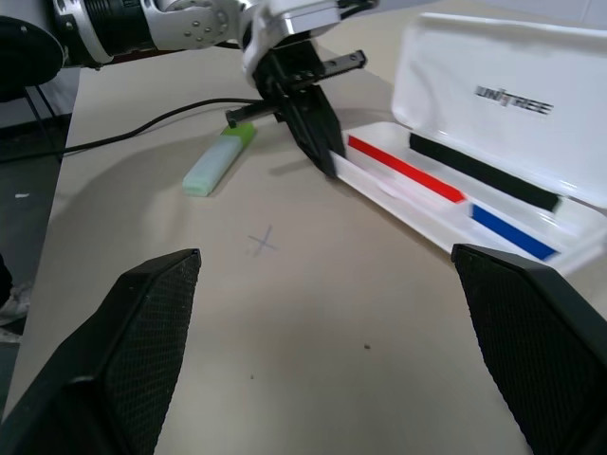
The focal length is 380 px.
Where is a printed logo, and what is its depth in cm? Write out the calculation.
Pixel: (500, 95)
Edge pixels: (476, 89), (549, 112)
Apparent span = sqrt((549 - 476)**2 + (112 - 89)**2) = 77 px
True span ~ 5.0 cm
Distance from the camera = focal length * true span / apparent span = 380 * 5.0 / 77 = 24.7 cm
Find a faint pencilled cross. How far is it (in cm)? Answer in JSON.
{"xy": [262, 242], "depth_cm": 24.5}
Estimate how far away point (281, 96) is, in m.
0.28
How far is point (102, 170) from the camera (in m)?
0.34
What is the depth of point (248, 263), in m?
0.23
